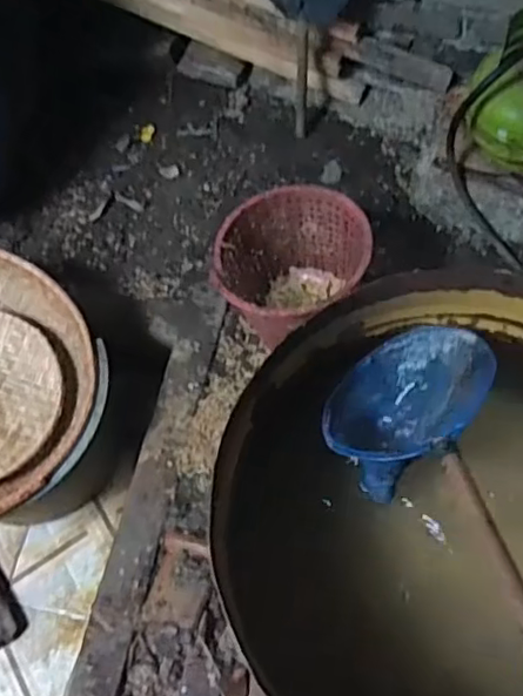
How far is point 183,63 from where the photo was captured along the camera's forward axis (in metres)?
1.801

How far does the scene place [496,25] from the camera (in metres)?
1.508

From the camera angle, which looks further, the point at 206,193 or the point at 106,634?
the point at 206,193

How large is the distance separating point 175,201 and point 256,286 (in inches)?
13.35

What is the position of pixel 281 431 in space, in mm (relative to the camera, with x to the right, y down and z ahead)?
(29, 117, 957)

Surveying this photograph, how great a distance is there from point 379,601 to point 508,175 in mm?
997

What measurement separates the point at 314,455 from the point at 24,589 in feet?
2.749

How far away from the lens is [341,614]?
976mm

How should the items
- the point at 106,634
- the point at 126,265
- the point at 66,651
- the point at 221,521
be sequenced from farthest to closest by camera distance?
the point at 126,265 → the point at 66,651 → the point at 106,634 → the point at 221,521

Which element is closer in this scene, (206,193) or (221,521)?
(221,521)

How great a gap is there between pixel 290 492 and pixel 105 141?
120.1 cm

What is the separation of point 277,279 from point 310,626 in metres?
0.776

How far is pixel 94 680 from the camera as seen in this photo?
4.000ft

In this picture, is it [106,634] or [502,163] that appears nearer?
[106,634]

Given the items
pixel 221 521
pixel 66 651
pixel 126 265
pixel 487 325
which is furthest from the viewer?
pixel 126 265

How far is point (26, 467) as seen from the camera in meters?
1.280

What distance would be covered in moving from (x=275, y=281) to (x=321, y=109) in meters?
0.520

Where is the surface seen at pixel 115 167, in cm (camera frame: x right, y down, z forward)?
(-35.8, -44.8, 173.4)

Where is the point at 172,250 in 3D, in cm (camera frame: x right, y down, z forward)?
(-20.6, -22.7, 162.2)

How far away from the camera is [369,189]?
1.628 metres

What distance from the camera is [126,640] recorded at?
1.246 m

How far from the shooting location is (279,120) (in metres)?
1.758

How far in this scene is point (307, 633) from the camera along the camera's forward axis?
0.973 m
